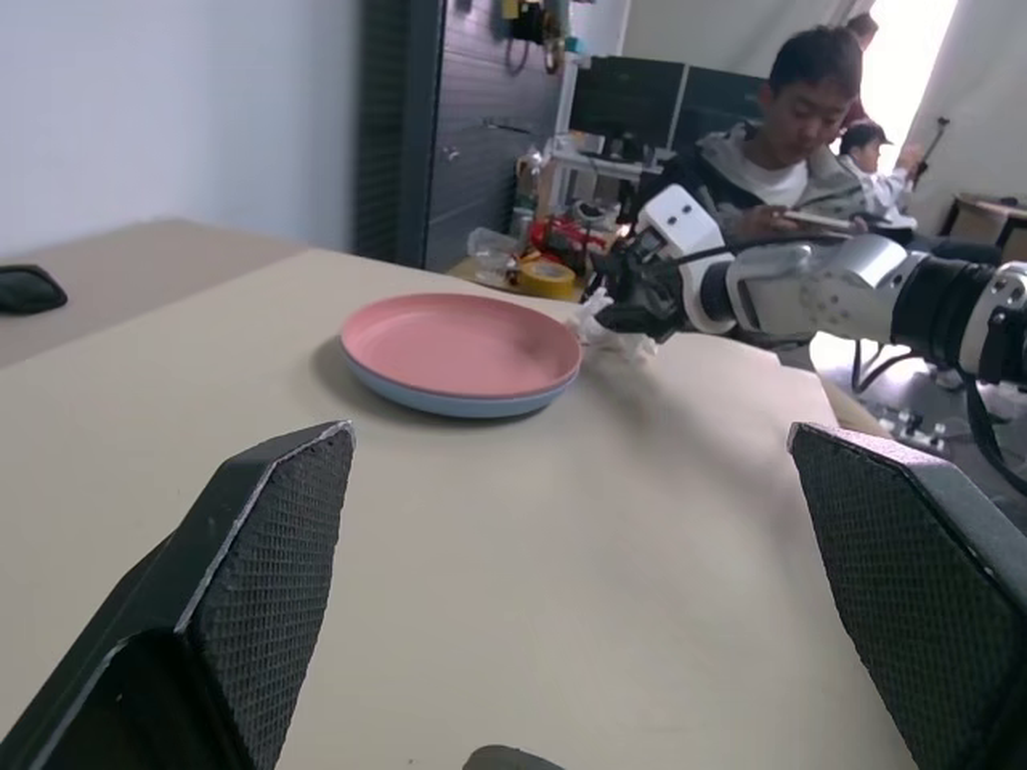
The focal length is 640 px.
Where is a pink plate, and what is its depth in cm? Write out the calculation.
Position in the image: (466, 345)
Edge pixels: (342, 330), (580, 360)
Size in the image = sqrt((580 - 342)^2 + (360 - 330)^2) = 240 px
Actual size: about 19.2 cm
Distance = focal length * actual size / size in the image = 640 * 19.2 / 240 = 51.2 cm
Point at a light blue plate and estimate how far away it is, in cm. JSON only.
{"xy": [426, 401], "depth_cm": 44.0}
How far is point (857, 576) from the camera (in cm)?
8.3
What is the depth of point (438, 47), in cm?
107.3
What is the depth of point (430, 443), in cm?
42.2
